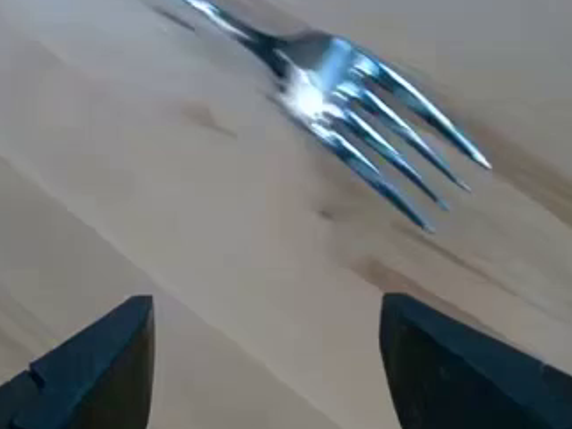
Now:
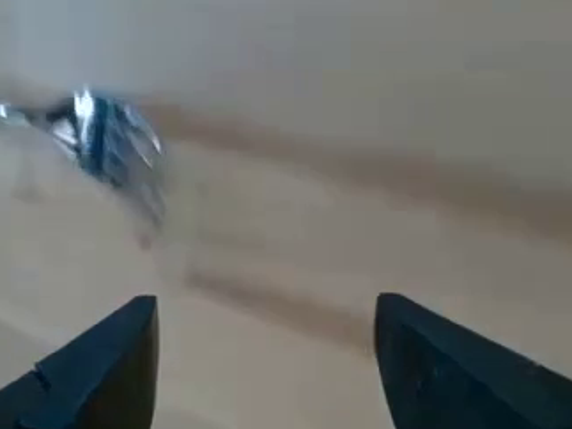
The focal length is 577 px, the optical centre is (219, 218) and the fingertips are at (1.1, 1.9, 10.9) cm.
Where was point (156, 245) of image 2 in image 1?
[341, 219]
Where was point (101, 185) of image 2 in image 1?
[303, 137]
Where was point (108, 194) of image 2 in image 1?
[305, 148]
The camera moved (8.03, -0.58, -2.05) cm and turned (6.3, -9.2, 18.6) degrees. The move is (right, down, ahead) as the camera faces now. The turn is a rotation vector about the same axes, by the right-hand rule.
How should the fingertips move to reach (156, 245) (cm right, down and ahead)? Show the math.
Match in image 1: (341, 219)
Lens distortion: small
Without the rotation = (341, 219) rotated by (-6.3, 9.2, -18.6) degrees = (445, 227)
Disparity in x = 445 − 156 = 289 px
Pixels from centre = 445 − 219 = 226 px
Depth = (focal length × move right − pixels from centre × move ahead) / disparity = (577 × 8.03 − 226 × (-2.05)) / 289 = (4633.31 − (-463.3)) / 289 = 5096.61 / 289 = 17.6 cm
Right of the camera = (x − centre x) × depth / focal length = (156 − 219) × 17.6 / 577 = -1.9 cm
Down from the camera = (y − centre y) × depth / focal length = (245 − 218) × 17.6 / 577 = 0.8 cm
Offset = (right, down, depth) − fingertips = (-1.9, 0.8, 17.6) − (1.1, 1.9, 10.9) = (-3.0, -1.1, 6.7) cm
Between the fingers? no
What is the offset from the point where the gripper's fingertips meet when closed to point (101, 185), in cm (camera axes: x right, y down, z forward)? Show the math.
Match in image 1: (303, 137)
Lens distortion: small
Without the rotation = (303, 137) rotated by (-6.3, 9.2, -18.6) degrees = (376, 160)
Disparity in x = 376 − 101 = 275 px
Pixels from centre = 376 − 219 = 157 px
Depth = (focal length × move right − pixels from centre × move ahead) / disparity = (577 × 8.03 − 157 × (-2.05)) / 275 = (4633.31 − (-321.85)) / 275 = 4955.16 / 275 = 18.0 cm
Right of the camera = (x − centre x) × depth / focal length = (101 − 219) × 18.0 / 577 = -3.7 cm
Down from the camera = (y − centre y) × depth / focal length = (185 − 218) × 18.0 / 577 = -1.0 cm
Offset = (right, down, depth) − fingertips = (-3.7, -1.0, 18.0) − (1.1, 1.9, 10.9) = (-4.8, -2.9, 7.1) cm
Between the fingers? no
